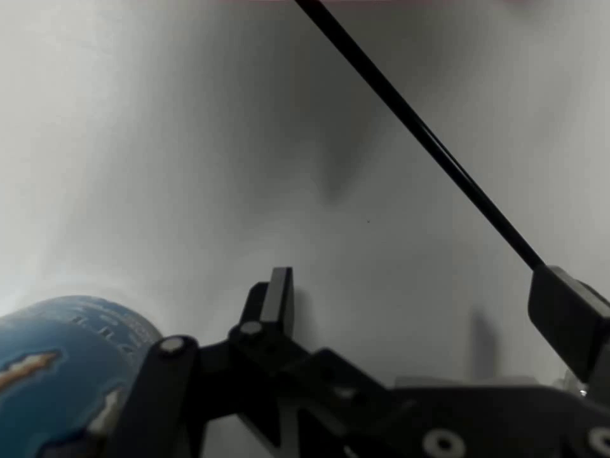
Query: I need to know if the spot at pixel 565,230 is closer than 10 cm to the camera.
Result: nope
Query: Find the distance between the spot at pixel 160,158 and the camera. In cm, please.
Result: 17.8 cm
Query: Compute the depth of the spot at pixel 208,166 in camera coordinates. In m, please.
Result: 0.181 m
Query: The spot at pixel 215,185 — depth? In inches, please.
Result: 7.2 in
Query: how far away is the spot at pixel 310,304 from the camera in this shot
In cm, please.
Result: 18.9 cm
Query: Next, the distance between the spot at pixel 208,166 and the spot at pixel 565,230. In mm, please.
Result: 174 mm
